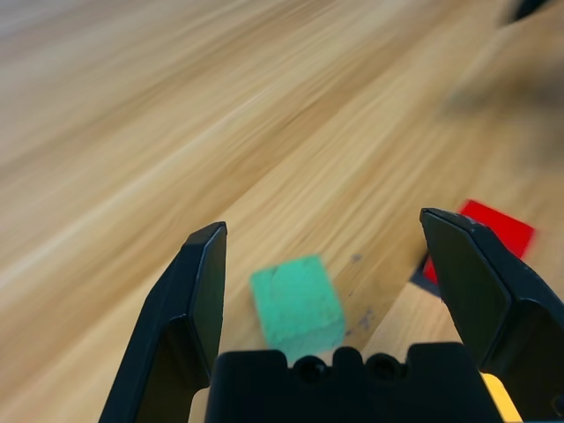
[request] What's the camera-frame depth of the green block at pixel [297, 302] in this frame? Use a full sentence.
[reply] From the lens, the green block at pixel [297, 302] is about 17.3 centimetres away.
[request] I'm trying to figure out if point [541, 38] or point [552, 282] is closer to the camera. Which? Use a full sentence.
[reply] Between point [552, 282] and point [541, 38], the nearer to the camera turns out to be point [552, 282].
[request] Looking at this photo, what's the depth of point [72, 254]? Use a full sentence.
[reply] Looking through the camera, point [72, 254] is about 25.2 centimetres away.
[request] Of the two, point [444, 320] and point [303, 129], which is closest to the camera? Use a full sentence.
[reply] Of the two, point [444, 320] and point [303, 129], the one nearest the camera is point [444, 320].
